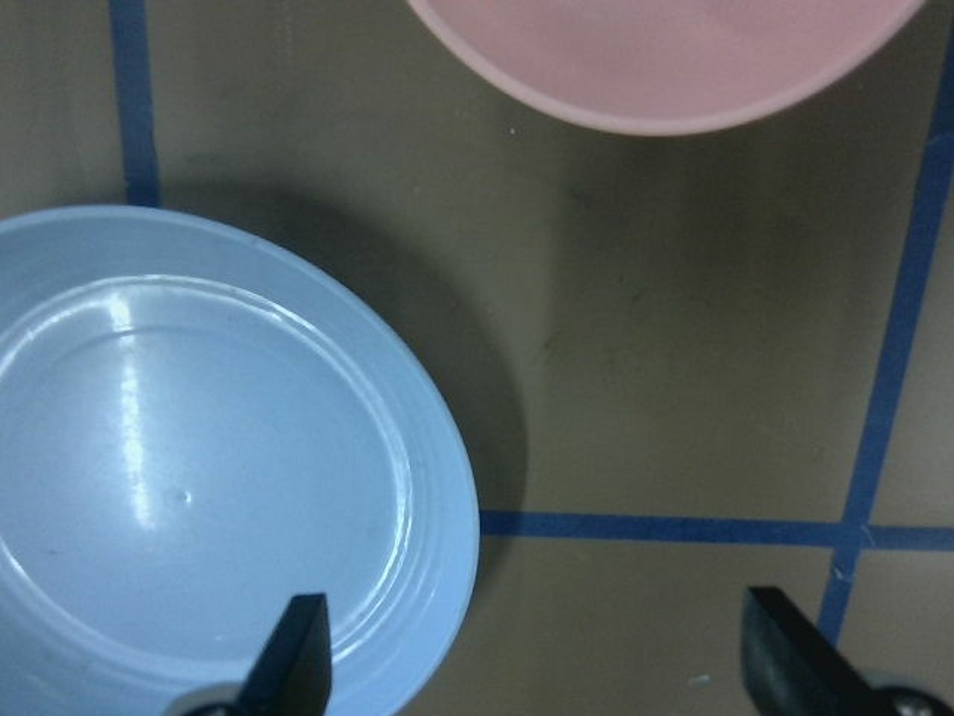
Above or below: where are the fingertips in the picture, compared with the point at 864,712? above
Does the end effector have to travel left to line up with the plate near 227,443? yes
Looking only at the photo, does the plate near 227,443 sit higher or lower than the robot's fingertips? higher
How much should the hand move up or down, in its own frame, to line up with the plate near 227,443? up by 0.022 meters
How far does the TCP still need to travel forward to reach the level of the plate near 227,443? about 0.068 meters
